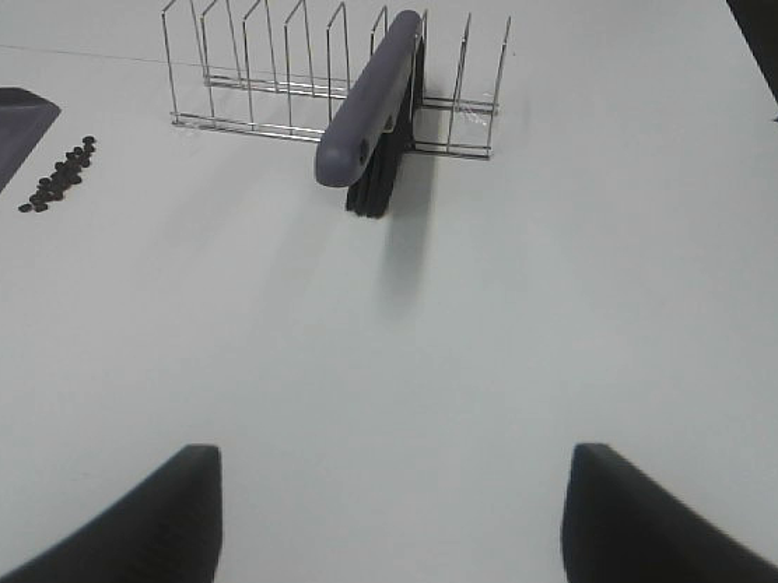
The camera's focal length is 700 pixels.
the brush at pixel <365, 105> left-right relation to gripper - Left.
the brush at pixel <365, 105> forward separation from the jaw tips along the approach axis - 38 centimetres.
